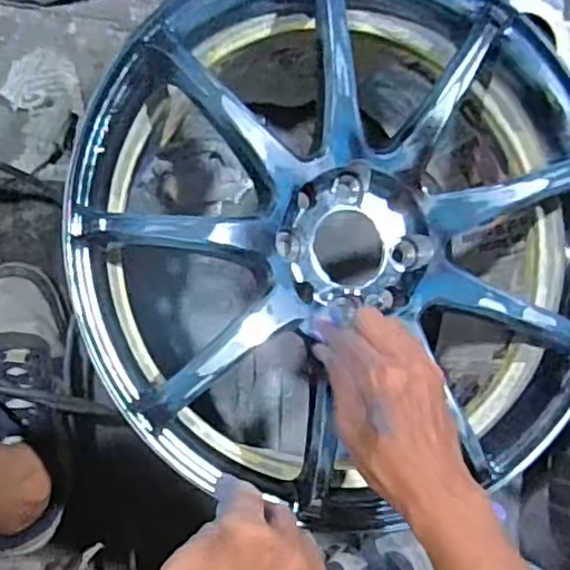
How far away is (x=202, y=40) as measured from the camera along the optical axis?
1.721 feet

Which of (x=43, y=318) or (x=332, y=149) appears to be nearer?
(x=332, y=149)

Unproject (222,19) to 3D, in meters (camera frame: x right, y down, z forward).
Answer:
(-0.049, -0.193, 0.529)

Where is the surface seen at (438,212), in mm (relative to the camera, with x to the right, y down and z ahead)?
(119, -54, 557)

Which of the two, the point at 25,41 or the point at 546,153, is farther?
the point at 25,41

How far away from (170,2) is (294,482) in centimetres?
36.2

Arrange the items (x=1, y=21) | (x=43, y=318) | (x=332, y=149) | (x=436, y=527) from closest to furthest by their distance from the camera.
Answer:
(x=436, y=527), (x=332, y=149), (x=43, y=318), (x=1, y=21)

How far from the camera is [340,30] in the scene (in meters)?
0.525

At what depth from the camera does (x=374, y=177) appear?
557 mm

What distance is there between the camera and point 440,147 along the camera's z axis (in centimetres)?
71.2

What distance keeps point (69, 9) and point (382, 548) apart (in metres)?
0.619

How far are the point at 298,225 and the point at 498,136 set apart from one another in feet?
0.675

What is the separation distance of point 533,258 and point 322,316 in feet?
0.729

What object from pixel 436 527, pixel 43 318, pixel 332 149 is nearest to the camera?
pixel 436 527

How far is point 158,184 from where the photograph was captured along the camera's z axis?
673mm

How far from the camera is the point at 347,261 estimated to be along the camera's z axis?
72.4cm

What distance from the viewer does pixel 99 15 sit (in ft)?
2.258

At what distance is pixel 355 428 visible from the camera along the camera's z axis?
0.457 metres

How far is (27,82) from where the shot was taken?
2.175 ft

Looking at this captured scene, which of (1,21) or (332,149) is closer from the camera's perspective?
(332,149)

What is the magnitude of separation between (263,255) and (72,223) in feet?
0.465

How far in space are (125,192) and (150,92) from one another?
75 millimetres

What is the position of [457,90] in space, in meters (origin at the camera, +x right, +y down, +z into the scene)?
(0.128, -0.143, 0.550)
